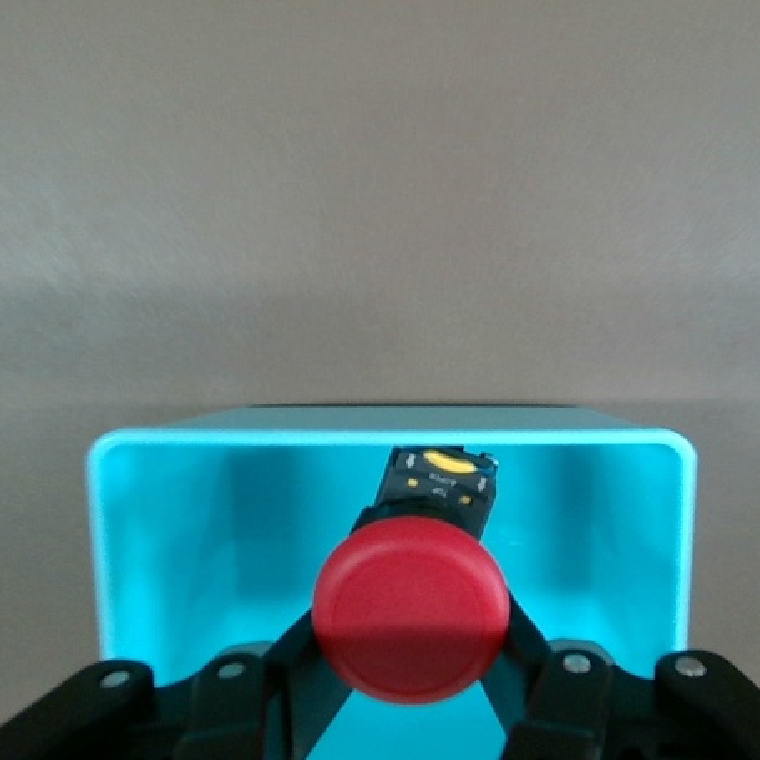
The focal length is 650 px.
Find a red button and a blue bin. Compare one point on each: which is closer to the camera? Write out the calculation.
Red button: pixel (410, 608), depth ≈ 12.1 cm
Blue bin: pixel (224, 510), depth ≈ 22.5 cm
Compare the depths: 12.1 < 22.5
Closer: red button
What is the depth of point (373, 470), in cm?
22.7
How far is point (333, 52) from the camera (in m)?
0.211
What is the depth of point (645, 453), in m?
0.179
